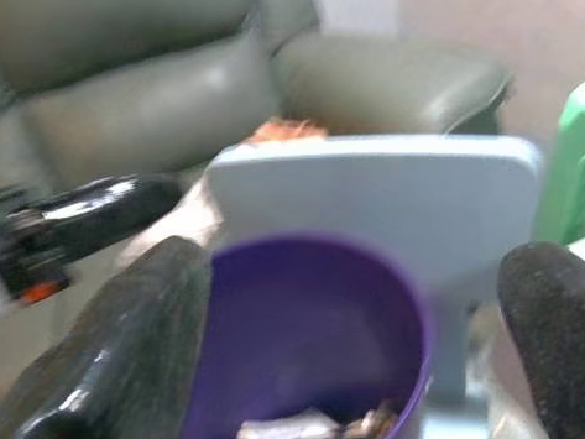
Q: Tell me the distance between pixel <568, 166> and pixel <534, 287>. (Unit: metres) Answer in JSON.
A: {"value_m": 0.680}
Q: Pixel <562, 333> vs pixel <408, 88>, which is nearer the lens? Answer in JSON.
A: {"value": "pixel <562, 333>"}
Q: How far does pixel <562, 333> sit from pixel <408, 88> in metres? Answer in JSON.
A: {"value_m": 0.821}
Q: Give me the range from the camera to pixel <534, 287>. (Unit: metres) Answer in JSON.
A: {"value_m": 0.082}
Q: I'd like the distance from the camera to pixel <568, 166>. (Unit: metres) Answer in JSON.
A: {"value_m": 0.667}
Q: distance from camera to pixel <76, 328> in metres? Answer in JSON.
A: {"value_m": 0.068}
